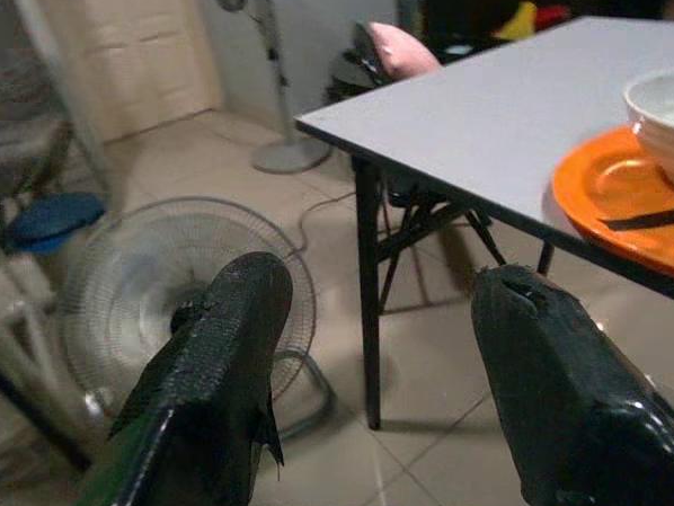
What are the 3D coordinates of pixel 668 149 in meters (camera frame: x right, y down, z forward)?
(0.230, -0.072, 0.312)

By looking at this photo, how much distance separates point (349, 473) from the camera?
2.877 ft

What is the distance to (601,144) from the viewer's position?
1.270ft

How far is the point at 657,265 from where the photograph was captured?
275 millimetres

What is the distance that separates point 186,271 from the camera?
0.81 meters

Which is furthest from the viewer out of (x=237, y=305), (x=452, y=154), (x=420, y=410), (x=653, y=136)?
(x=420, y=410)

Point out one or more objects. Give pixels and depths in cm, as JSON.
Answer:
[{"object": "pink cushion", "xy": [401, 50], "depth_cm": 93.5}]

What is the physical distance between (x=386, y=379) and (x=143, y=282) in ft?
1.79

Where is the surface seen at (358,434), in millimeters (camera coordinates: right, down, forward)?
(44, 366, 927)

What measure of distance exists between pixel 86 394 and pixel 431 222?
2.079ft

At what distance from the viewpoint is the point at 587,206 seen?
13.03 inches

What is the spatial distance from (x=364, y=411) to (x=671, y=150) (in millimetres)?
785

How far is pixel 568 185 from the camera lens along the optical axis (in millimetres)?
348

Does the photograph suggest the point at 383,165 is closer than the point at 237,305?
No

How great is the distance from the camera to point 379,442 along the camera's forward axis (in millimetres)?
914

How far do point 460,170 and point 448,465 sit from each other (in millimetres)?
666

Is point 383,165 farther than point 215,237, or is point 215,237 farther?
point 215,237

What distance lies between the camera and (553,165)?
40.7 centimetres
